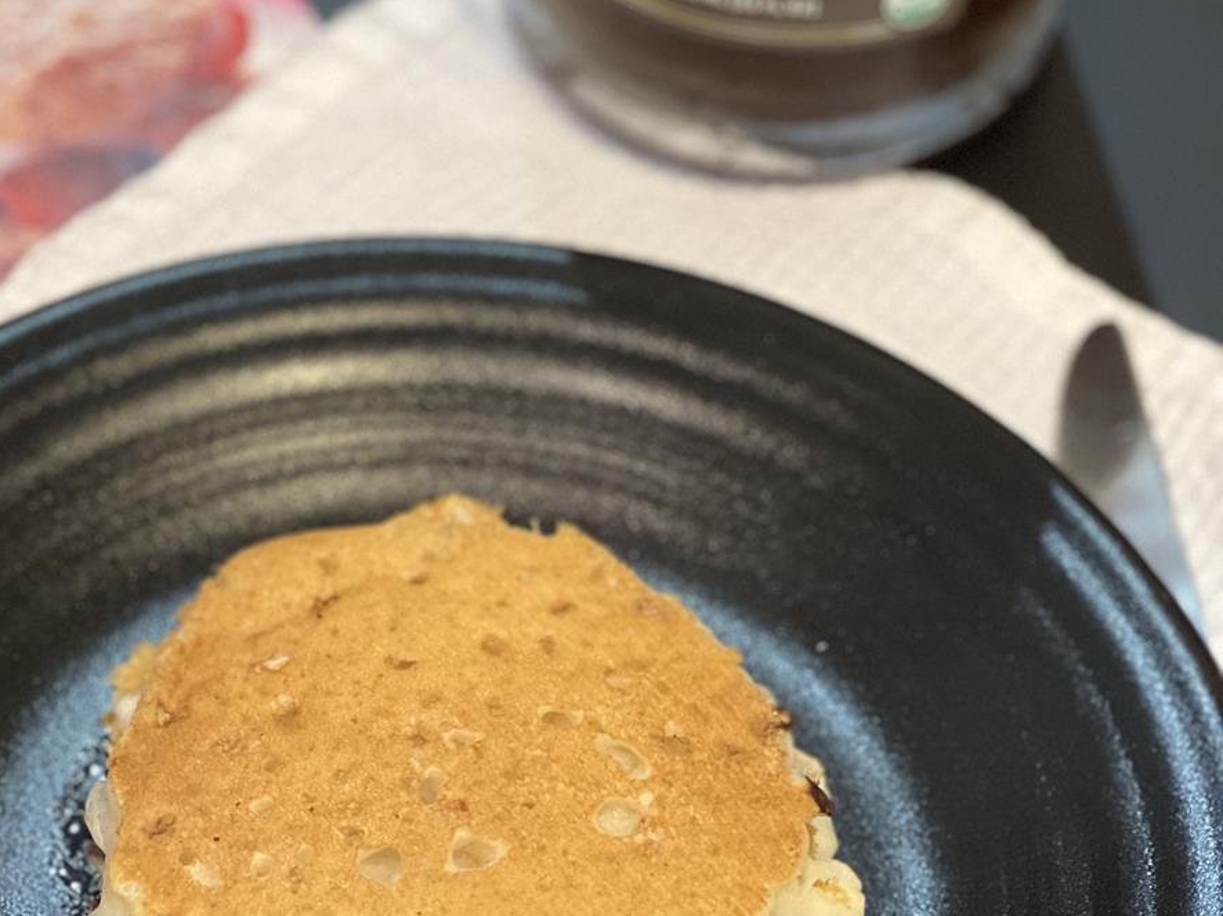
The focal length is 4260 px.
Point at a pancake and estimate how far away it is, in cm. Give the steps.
Position in the image: (449, 843)
Edge pixels: (91, 817), (854, 876)
Apparent span = sqrt((854 - 91)**2 + (876 - 817)**2) = 765 px
Real span ~ 11.3 cm
Distance = focal length * real span / apparent span = 4260 * 11.3 / 765 = 62.9 cm
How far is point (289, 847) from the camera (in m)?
0.626
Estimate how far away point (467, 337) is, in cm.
72.8
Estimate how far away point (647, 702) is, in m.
0.649
